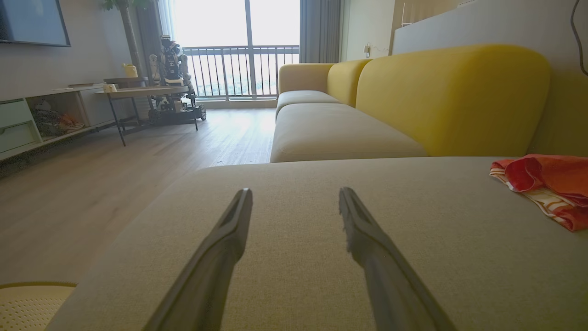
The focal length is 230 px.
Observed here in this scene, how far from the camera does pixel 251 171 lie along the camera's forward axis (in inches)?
20.72

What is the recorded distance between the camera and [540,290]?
238mm

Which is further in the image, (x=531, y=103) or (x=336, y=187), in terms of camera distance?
(x=531, y=103)

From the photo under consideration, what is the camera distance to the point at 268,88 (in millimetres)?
3956

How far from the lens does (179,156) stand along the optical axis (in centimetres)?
176.2

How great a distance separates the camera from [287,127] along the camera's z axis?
1060mm

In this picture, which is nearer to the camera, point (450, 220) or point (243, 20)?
point (450, 220)

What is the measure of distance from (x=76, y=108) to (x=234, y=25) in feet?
8.63

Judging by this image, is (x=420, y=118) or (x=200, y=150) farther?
(x=200, y=150)

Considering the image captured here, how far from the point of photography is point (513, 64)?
0.64 meters

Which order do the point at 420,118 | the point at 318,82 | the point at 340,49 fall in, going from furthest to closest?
1. the point at 340,49
2. the point at 318,82
3. the point at 420,118

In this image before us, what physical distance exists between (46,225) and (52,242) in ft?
0.58

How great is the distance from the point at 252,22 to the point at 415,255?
4233mm

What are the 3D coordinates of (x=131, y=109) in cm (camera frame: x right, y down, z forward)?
(-191.8, -77.4, 259.8)

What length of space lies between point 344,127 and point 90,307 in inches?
37.37

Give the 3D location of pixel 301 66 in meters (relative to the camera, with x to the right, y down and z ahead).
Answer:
(0.096, -1.379, 2.836)

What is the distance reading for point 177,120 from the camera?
9.082 feet

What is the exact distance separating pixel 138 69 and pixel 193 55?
1.03m

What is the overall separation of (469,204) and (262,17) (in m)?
4.16

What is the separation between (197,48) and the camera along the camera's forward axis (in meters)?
3.64

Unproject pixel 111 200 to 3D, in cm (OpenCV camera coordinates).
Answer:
(-96.7, 13.6, 116.0)

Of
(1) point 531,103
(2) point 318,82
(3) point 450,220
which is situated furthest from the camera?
(2) point 318,82

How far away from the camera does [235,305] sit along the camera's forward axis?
0.24 meters
